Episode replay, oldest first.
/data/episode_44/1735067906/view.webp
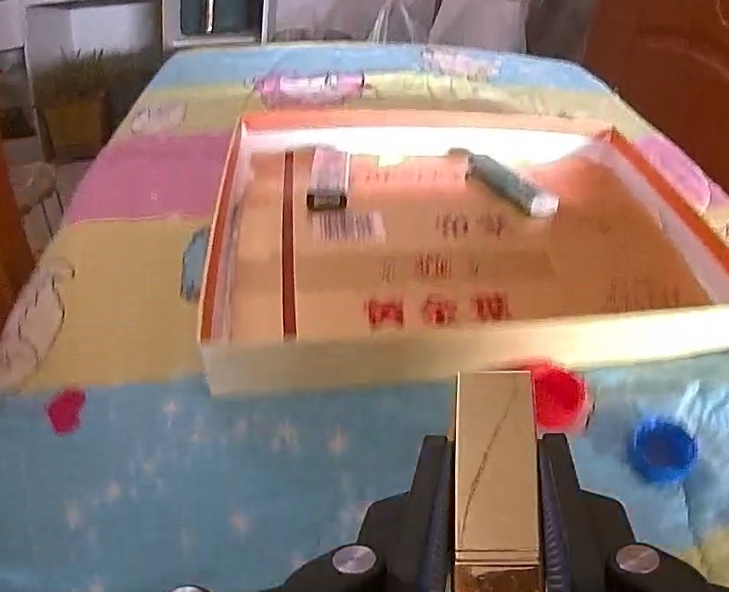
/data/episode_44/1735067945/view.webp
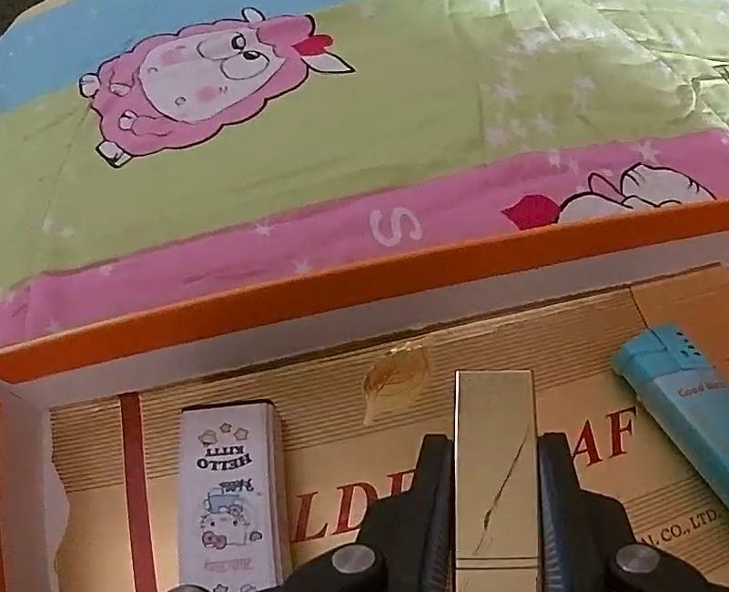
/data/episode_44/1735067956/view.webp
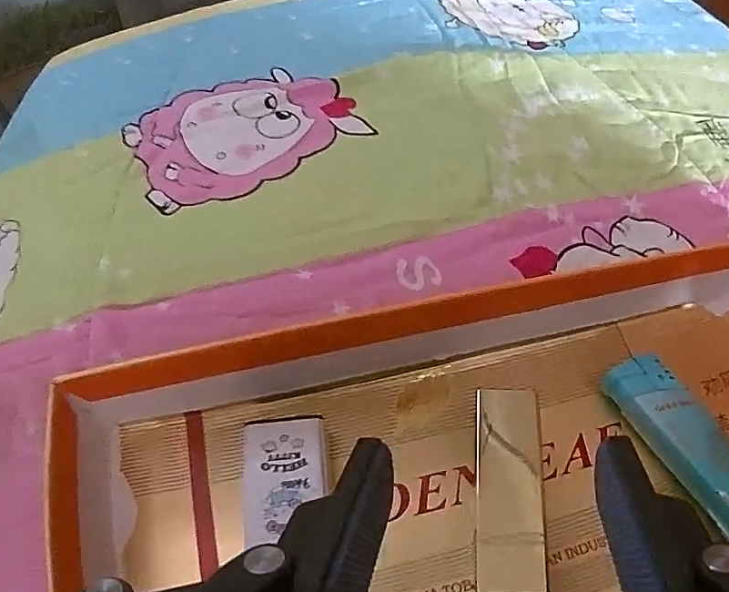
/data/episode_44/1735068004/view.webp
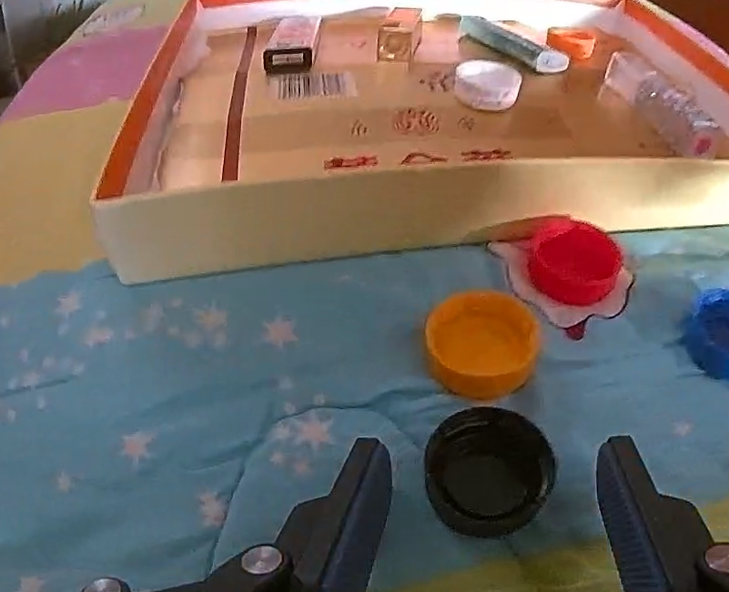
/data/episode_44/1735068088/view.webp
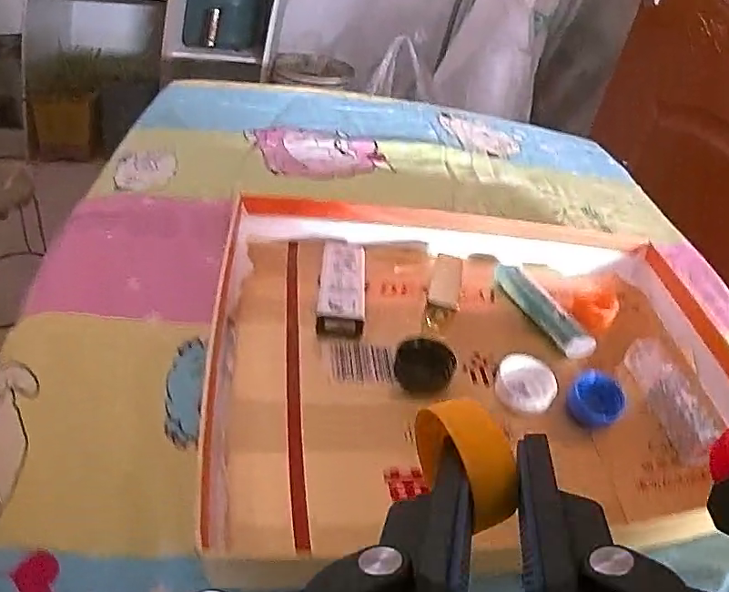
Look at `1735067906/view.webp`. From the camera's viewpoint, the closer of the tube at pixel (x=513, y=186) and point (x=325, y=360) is point (x=325, y=360).
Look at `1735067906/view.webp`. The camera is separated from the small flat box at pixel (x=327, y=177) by 34.8 centimeters.
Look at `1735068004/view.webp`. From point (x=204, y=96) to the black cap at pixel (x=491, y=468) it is 21.4 centimeters.
